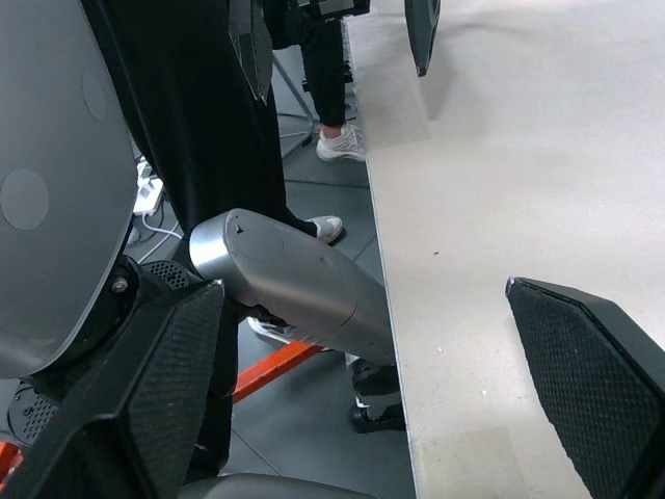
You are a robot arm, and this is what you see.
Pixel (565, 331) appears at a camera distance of 0.08 metres.
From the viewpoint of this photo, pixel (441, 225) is 0.15 metres away.
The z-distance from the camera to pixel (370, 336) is 0.47 metres.
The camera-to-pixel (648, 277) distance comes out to 0.12 metres.
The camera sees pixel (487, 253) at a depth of 0.14 metres.
